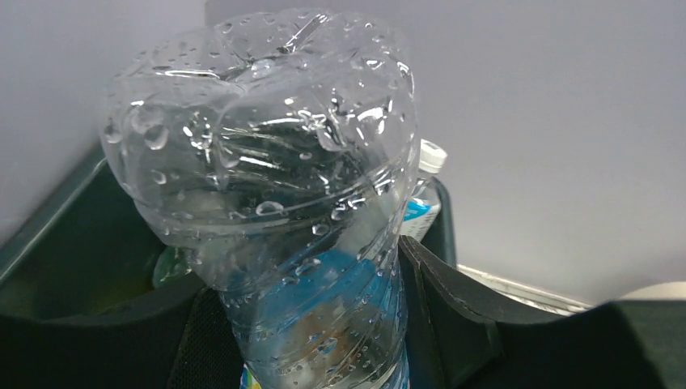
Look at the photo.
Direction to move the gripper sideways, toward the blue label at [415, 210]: right.
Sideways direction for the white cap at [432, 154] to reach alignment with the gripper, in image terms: left.
